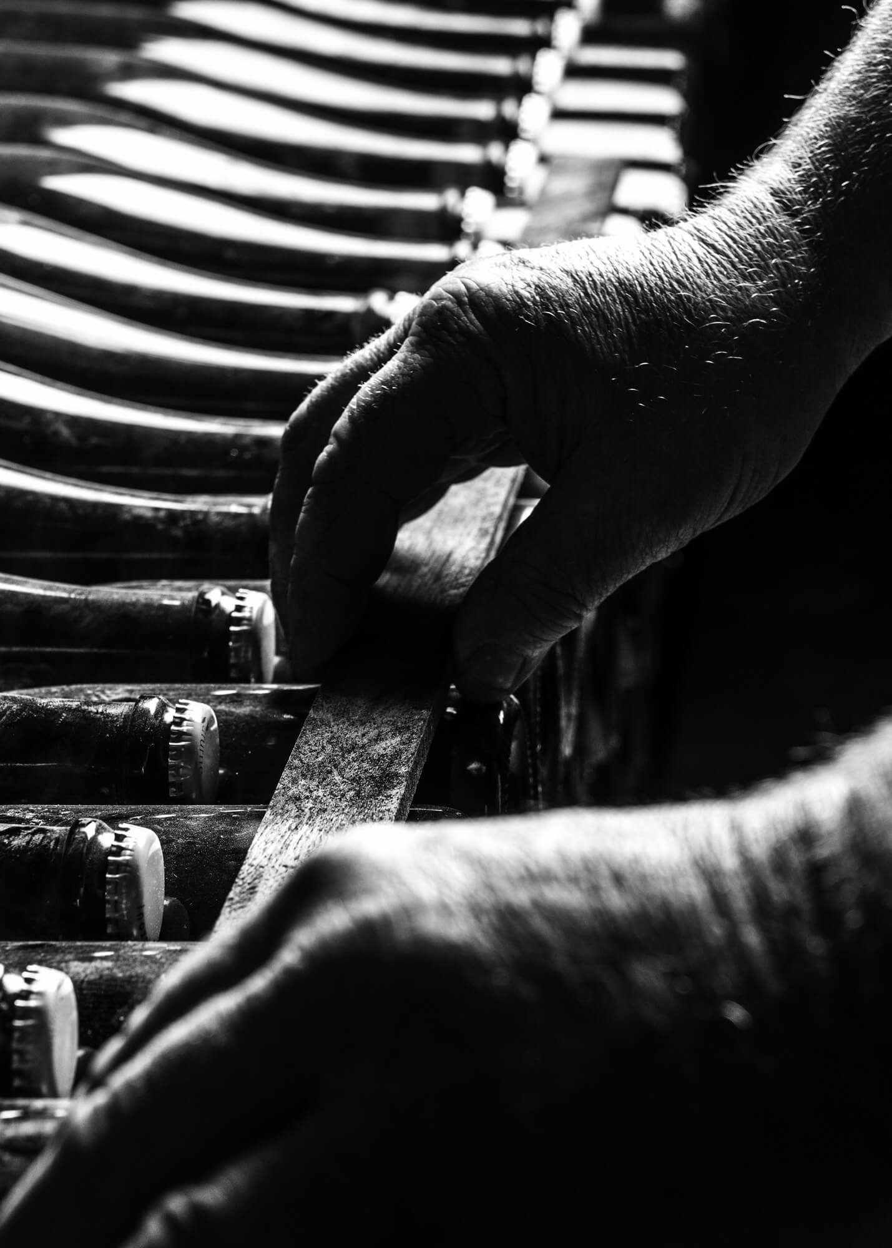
| the ribbed bottle cap near 44,1033 span | 2.9 cm |
| lens-to-dusty wooden plank near 381,689 distance | 65.5 cm |
